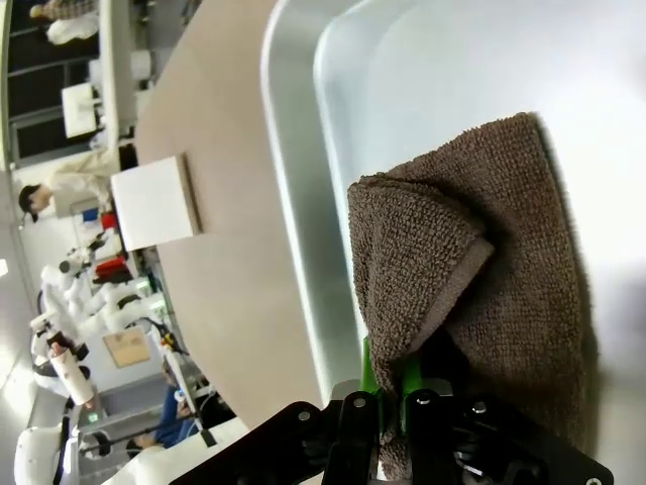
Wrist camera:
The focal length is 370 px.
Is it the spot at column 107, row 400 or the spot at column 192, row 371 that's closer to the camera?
The spot at column 192, row 371

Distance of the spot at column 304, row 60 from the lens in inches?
6.9 inches

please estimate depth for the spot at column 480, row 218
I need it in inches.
4.2 inches

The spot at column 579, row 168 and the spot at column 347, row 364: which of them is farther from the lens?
The spot at column 347, row 364

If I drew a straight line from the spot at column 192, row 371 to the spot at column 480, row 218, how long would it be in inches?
93.9 inches

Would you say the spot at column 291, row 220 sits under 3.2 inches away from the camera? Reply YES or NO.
NO

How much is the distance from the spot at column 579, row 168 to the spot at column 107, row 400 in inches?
246.2 inches

